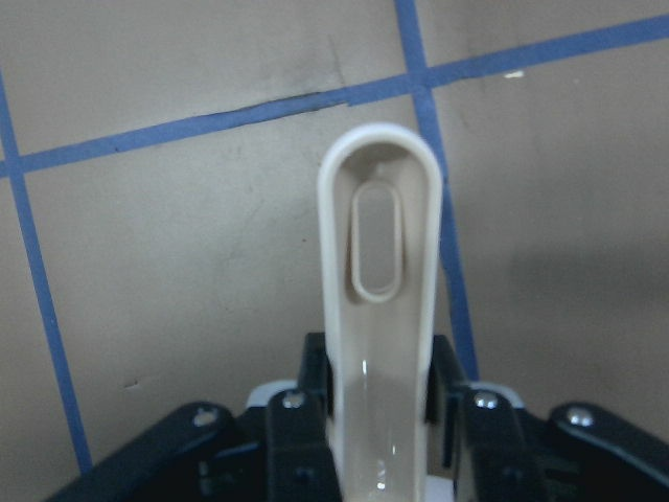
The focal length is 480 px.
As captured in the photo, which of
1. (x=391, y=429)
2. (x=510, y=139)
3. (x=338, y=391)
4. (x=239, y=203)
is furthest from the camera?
(x=239, y=203)

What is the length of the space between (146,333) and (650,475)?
0.848ft

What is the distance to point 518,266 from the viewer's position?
24.4 centimetres

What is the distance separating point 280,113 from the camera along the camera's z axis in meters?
0.26

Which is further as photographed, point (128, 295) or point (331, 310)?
point (128, 295)

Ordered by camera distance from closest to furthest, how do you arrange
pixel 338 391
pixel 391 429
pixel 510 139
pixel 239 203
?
pixel 338 391
pixel 391 429
pixel 510 139
pixel 239 203

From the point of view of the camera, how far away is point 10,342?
297mm

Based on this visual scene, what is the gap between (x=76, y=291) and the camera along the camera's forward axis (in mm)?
290

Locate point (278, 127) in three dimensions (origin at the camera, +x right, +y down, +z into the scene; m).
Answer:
(-0.033, -0.067, 0.263)

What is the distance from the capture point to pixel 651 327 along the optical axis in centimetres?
23.4

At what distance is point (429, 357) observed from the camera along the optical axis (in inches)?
5.55

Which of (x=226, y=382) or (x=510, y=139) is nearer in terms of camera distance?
(x=510, y=139)

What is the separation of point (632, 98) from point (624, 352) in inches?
4.85

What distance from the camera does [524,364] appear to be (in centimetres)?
24.6

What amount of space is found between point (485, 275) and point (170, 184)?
18.1cm

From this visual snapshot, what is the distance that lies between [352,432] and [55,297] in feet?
0.72

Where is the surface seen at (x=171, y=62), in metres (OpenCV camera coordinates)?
(-0.094, -0.106, 0.272)

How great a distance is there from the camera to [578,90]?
0.770 feet

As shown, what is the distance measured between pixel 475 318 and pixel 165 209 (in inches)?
7.15

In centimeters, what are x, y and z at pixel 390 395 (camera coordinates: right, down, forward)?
(1.7, 4.8, 15.8)

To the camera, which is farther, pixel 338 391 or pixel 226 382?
pixel 226 382

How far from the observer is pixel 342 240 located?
5.61 inches

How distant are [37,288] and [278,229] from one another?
0.513 feet
